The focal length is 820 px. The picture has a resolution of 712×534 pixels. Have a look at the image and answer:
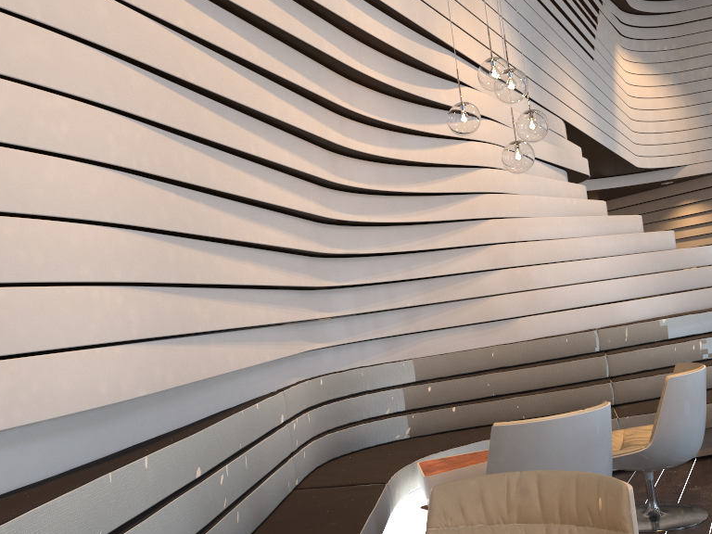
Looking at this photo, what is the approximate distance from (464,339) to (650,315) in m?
1.65

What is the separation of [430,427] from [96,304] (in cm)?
344

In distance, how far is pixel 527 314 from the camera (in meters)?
5.85

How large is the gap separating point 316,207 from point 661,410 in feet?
6.65

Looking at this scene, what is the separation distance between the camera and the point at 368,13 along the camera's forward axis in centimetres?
443

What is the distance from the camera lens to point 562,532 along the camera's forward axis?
80.0 inches

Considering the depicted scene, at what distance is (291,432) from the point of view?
4.39 metres

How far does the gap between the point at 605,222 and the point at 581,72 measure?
3.10 meters

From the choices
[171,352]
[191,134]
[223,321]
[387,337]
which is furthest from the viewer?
[387,337]

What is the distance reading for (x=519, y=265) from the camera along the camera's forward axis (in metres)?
5.89

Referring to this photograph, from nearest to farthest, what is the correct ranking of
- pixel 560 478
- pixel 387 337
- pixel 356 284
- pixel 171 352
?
pixel 560 478 < pixel 171 352 < pixel 356 284 < pixel 387 337

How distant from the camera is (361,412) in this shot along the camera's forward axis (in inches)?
209

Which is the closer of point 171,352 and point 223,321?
point 171,352

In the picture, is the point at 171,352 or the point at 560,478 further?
the point at 171,352

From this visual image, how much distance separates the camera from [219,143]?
327cm

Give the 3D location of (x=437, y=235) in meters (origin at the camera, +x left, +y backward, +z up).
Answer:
(-0.55, -5.54, 0.21)

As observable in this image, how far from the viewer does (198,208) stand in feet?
10.3

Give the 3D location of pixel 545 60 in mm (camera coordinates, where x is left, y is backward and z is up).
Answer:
(-1767, -7721, 1910)

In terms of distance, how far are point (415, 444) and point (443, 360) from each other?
704mm

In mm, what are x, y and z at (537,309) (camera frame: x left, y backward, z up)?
(-1319, -5893, -306)

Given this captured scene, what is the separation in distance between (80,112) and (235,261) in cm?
116

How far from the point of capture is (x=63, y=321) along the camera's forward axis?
2257 millimetres

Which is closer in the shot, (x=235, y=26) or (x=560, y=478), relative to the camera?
(x=560, y=478)
